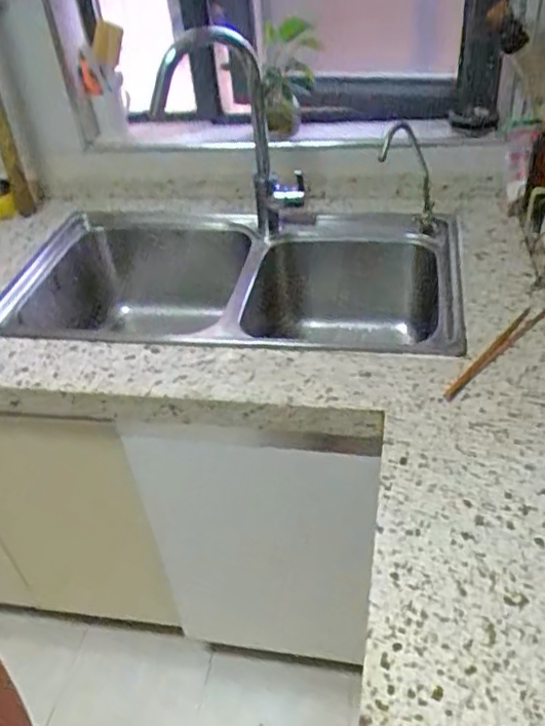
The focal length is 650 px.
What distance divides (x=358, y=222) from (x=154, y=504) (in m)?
0.585

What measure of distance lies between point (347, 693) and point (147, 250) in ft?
3.151

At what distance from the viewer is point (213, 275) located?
125.2cm

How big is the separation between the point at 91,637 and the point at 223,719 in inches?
12.88

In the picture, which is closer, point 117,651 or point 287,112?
point 287,112

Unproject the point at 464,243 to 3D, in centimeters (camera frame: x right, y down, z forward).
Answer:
(32.2, -20.0, 109.0)

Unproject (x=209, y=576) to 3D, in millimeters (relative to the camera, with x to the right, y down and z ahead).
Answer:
(-106, 363, 1112)

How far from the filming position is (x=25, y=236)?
119.9 cm

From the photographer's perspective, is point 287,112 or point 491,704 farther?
point 287,112

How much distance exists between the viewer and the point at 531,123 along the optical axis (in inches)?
38.91

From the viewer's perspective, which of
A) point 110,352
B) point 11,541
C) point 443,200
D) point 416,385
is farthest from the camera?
point 11,541

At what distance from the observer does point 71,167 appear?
50.12 inches

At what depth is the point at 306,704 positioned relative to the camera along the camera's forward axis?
50.12 inches

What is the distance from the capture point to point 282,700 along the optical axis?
1.289 meters

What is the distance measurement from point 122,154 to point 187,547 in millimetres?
745

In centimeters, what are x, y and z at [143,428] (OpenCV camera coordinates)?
(-17.9, 9.1, 90.0)

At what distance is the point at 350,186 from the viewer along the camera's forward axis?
1.178 m

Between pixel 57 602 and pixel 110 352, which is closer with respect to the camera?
pixel 110 352

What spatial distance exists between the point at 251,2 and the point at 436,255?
1.979ft

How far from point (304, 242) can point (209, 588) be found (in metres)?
0.631

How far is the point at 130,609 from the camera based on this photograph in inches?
51.04

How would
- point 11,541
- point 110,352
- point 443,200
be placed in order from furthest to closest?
point 11,541, point 443,200, point 110,352

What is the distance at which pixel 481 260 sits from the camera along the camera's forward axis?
1.062m
